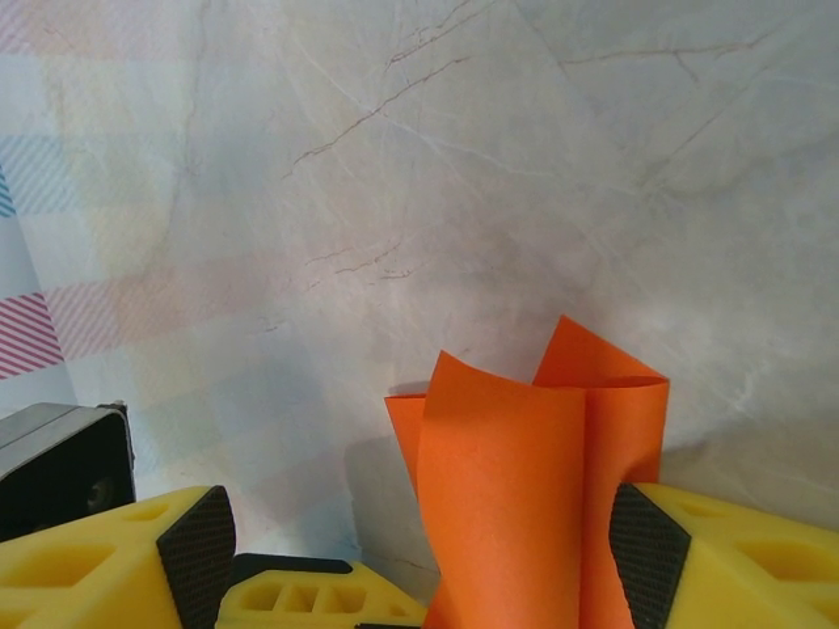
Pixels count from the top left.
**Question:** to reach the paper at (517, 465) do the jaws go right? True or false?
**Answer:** true

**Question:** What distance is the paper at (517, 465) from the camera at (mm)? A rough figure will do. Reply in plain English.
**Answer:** The depth of the paper at (517, 465) is 88 mm.

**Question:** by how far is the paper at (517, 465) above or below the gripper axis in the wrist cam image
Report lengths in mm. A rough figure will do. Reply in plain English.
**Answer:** According to the wrist camera, the paper at (517, 465) sits relative to the claw's center line at 11 mm up.

